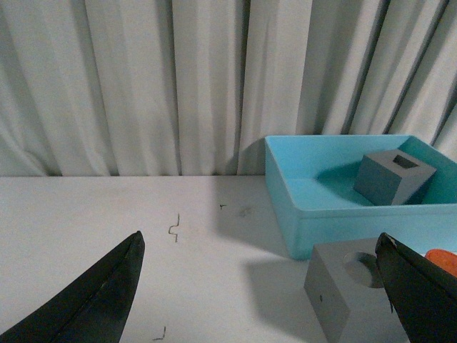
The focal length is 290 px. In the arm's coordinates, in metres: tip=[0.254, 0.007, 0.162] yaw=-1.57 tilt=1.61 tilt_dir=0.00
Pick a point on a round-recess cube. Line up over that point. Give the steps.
Round-recess cube: at (350, 293)
Going straight down, the gripper lands: below the image
Gap right in the image ≈ 0.122 m
Gap up in the image ≈ 0.117 m
Image right, in the arm's axes = (cos(yaw), sin(yaw)) = (cos(-1.57), sin(-1.57)) = (0.001, -1.000)
Image up, in the arm's axes = (-sin(yaw), cos(yaw)) = (1.000, 0.001)
Move = gap right × image right + gap up × image up = 0.122 × (0.001, -1.000) + 0.117 × (1.000, 0.001) = (0.117, -0.122) m
Target = tip + move = (0.254, 0.007) + (0.117, -0.122) = (0.371, -0.115) m
Distance to move = √(0.117² + (-0.122)²) = 0.169 m
Lined up before the move (within 0.02 m)? 0.169 ≥ 0.02, so no
